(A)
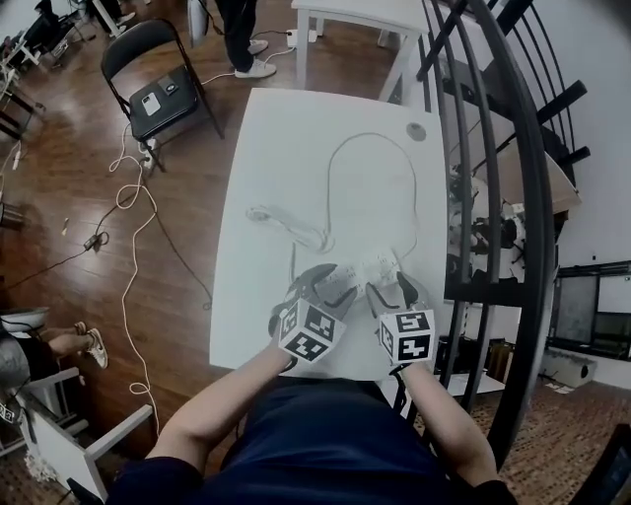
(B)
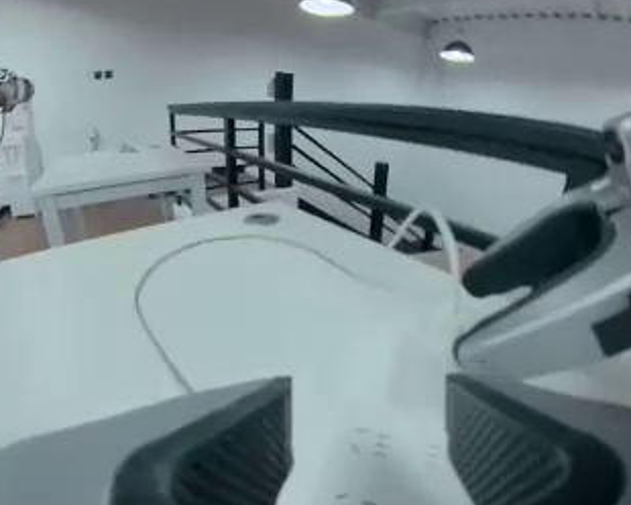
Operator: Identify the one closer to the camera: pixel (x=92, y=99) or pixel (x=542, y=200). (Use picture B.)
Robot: pixel (x=92, y=99)
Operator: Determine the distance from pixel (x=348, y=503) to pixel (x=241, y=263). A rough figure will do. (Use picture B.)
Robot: 0.33 meters
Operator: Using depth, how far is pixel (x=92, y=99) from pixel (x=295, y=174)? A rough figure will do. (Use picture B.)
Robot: 3.33 meters
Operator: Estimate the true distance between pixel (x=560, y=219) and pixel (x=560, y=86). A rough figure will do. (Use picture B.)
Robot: 5.05 meters
